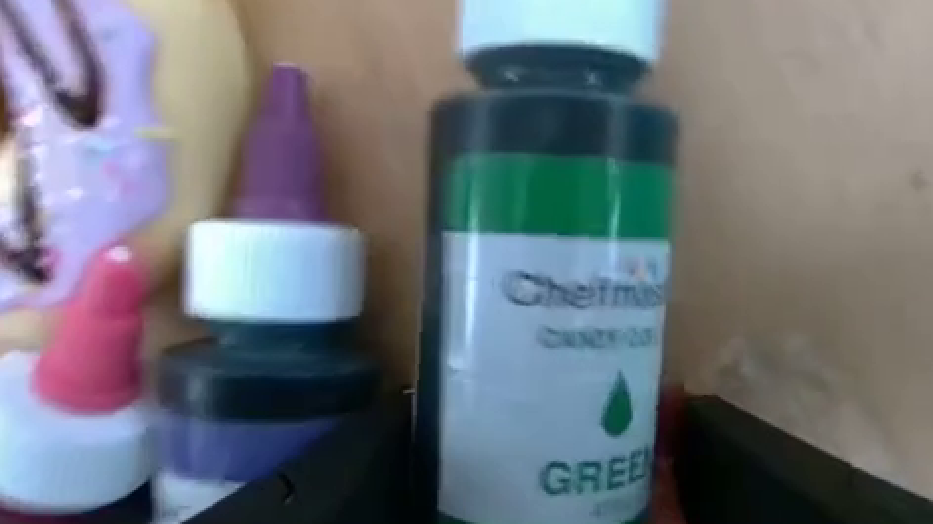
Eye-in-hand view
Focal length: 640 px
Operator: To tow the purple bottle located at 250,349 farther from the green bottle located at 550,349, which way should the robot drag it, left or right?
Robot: left
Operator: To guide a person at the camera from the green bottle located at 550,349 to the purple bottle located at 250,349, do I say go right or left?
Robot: left
